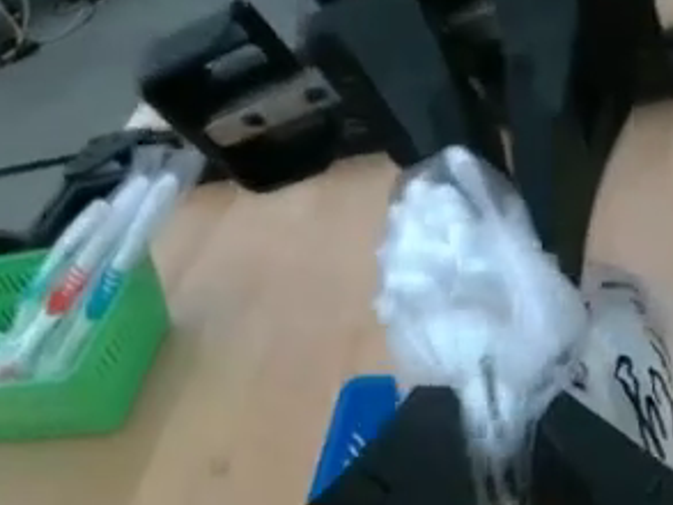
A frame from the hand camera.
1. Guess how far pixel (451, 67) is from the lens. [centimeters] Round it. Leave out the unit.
16
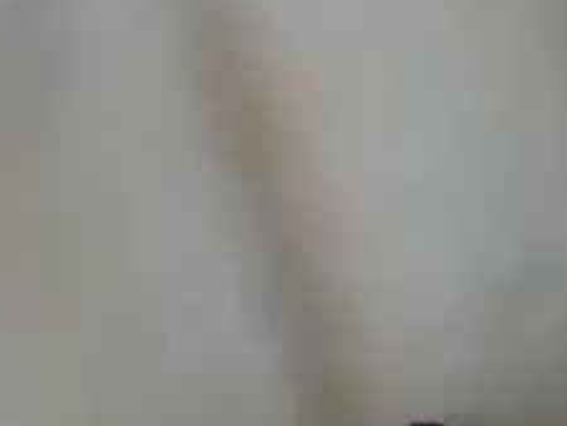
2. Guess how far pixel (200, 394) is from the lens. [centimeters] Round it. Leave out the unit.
11
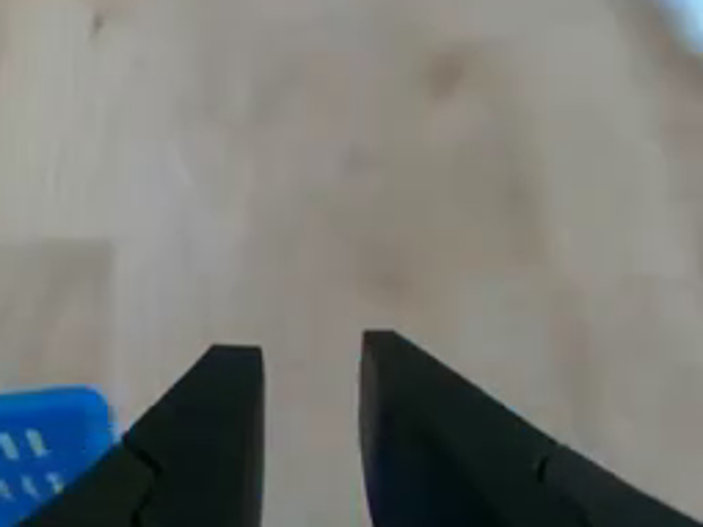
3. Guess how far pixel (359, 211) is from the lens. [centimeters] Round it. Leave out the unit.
30
